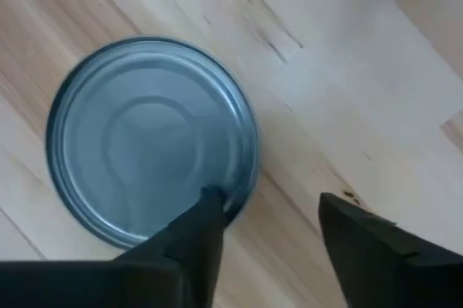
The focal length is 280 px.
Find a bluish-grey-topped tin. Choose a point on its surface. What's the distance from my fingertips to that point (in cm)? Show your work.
Where the fingertips would meet: at (273, 202), depth ≈ 10.9 cm
Bluish-grey-topped tin: at (152, 131), depth ≈ 11.3 cm
Ahead = object depth - fingertip depth = 11.3 - 10.9 = 0.4 cm
Right of the fingertips ≈ -4.9 cm
Down from the fingertips ≈ -2.8 cm
Straight-line distance = √(ahead² + right² + down²) = √(0.4² + (-4.9)² + (-2.8)²) = 5.7 cm
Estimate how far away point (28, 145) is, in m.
0.148
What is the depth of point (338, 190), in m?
0.137
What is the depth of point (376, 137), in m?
0.133
